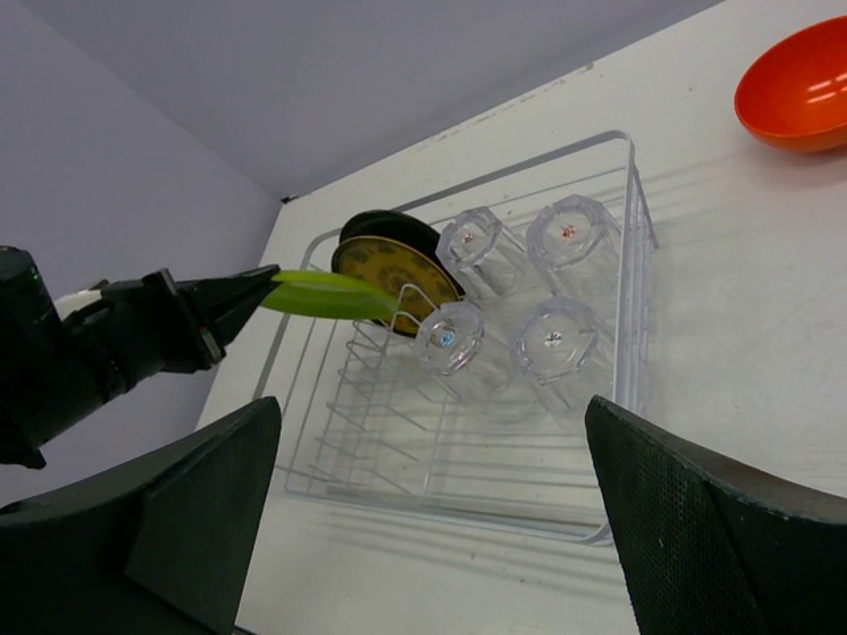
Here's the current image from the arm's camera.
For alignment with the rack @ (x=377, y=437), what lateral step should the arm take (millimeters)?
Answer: 61 millimeters to the left
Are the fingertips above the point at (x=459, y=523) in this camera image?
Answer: yep
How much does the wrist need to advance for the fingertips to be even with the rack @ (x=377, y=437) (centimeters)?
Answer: 19.1 centimeters
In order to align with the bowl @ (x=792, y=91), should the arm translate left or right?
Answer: right
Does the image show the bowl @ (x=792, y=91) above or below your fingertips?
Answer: above
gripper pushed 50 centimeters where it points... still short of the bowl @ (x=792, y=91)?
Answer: nope
